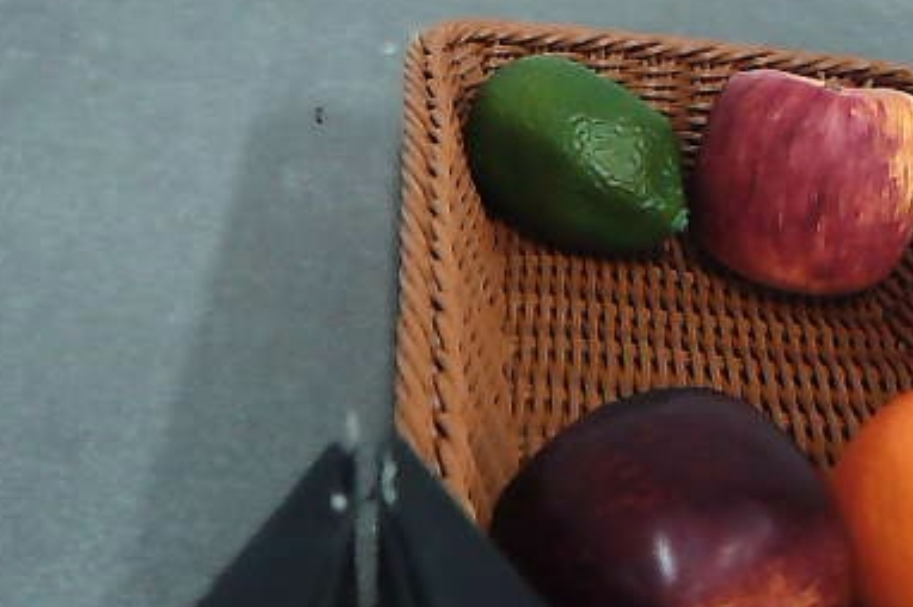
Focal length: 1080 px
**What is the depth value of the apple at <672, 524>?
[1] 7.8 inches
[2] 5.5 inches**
1

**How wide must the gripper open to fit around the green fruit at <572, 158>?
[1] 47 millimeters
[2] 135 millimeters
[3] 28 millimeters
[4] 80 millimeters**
4

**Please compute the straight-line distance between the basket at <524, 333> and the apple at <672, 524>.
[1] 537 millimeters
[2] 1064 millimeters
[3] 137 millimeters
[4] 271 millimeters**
3

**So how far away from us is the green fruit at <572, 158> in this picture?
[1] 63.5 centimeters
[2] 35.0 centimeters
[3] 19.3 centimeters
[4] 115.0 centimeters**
2

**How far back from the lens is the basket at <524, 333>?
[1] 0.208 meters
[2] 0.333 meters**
2

